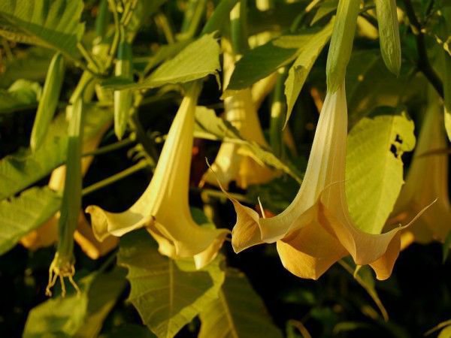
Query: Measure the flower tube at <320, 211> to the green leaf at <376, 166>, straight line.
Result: 0.25 m
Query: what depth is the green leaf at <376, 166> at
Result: 1.20 m
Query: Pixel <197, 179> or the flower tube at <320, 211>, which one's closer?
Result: the flower tube at <320, 211>
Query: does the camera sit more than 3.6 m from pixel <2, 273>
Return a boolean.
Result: false
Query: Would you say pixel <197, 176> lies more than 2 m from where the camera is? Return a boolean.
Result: false
